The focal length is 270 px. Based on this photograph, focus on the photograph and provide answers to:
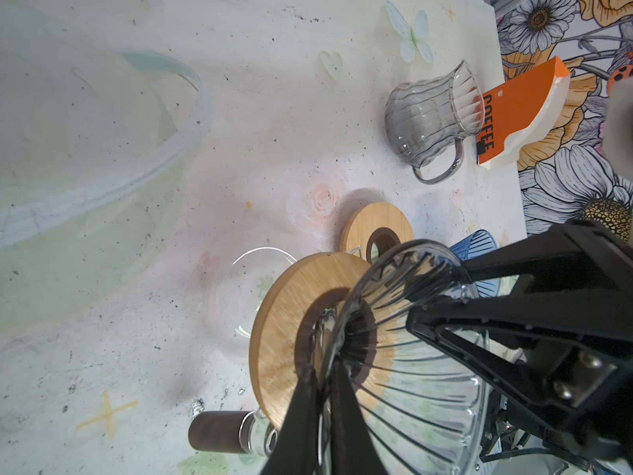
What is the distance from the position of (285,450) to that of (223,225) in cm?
20.5

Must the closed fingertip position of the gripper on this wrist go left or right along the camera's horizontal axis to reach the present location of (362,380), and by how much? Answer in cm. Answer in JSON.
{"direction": "right", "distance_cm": 2.5}

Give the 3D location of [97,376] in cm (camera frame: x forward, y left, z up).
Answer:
(19.6, 15.3, -9.1)

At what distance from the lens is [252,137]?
0.854 ft

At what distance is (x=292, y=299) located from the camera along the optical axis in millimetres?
148

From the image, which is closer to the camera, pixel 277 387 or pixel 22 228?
pixel 277 387

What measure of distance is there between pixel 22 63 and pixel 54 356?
181 millimetres

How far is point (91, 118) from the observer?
196 millimetres

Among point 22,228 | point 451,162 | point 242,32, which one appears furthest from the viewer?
point 451,162

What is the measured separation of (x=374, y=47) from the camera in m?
0.36

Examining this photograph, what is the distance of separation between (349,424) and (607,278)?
12.1 cm

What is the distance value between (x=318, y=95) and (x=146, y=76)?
0.553 ft

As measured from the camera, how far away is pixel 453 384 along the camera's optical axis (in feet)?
0.49

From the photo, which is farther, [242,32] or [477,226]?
[477,226]

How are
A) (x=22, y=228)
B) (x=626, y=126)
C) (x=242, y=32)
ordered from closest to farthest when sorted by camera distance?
(x=626, y=126) < (x=22, y=228) < (x=242, y=32)

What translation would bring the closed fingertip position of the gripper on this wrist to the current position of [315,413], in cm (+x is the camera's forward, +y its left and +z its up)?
(-2.2, 0.2, 0.3)

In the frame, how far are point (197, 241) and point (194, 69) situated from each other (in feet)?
0.46

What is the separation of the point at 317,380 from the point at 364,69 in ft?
1.21

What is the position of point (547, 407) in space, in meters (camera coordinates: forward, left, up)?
(0.119, -0.103, -0.071)

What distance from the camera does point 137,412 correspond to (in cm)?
20.7

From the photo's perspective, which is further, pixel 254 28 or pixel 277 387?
pixel 254 28

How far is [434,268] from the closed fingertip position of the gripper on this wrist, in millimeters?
77

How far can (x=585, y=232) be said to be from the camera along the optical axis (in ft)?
0.43

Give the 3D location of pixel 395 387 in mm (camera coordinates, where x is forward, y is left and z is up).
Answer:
(155, -46, -80)

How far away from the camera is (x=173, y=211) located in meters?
0.22

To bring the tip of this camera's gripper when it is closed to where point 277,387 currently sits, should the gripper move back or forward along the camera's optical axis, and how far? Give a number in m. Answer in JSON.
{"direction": "forward", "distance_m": 0.043}

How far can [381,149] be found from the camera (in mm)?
359
